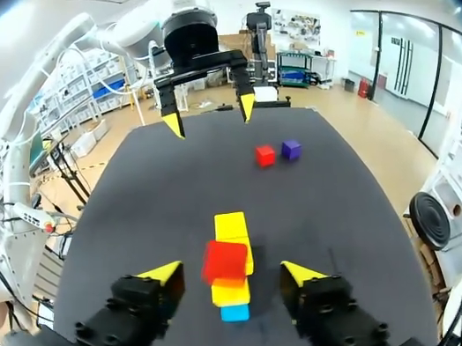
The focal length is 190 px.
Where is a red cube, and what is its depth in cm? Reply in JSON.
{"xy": [226, 257], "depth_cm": 13.2}
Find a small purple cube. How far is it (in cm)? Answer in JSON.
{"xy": [290, 147], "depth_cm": 37.3}
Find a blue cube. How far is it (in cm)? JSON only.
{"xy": [231, 313], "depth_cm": 17.7}
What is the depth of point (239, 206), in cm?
31.4
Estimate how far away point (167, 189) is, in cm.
35.2
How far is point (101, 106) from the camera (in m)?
3.26
